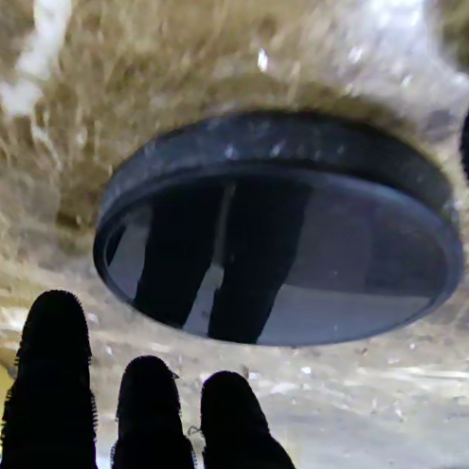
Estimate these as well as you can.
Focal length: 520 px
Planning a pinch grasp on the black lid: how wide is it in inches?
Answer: 3
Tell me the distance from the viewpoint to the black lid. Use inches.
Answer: 4
